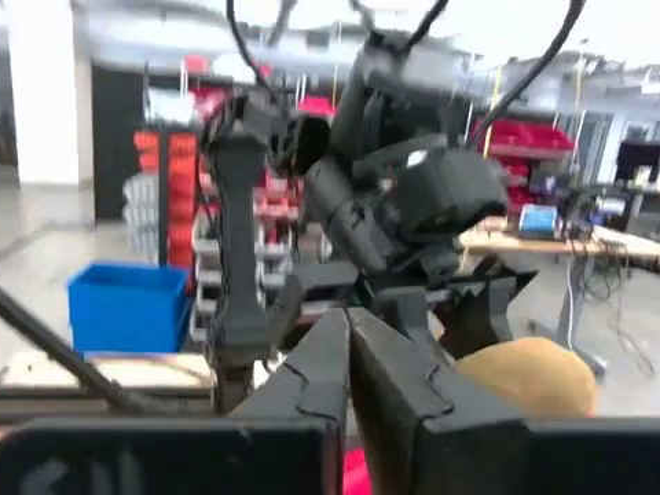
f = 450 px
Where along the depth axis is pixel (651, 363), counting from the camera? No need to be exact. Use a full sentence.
In this image, the depth of pixel (651, 363) is roughly 114 inches.

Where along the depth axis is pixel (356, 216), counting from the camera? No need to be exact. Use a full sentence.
In this image, the depth of pixel (356, 216) is roughly 11 inches.

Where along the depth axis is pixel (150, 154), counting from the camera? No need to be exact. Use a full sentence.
In this image, the depth of pixel (150, 154) is roughly 97 inches.

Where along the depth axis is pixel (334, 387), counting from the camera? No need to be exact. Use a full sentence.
In this image, the depth of pixel (334, 387) is roughly 3 inches.

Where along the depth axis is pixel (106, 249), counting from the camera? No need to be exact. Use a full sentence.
In this image, the depth of pixel (106, 249) is roughly 145 inches.

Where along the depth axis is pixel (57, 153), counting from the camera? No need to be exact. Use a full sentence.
In this image, the depth of pixel (57, 153) is roughly 187 inches.

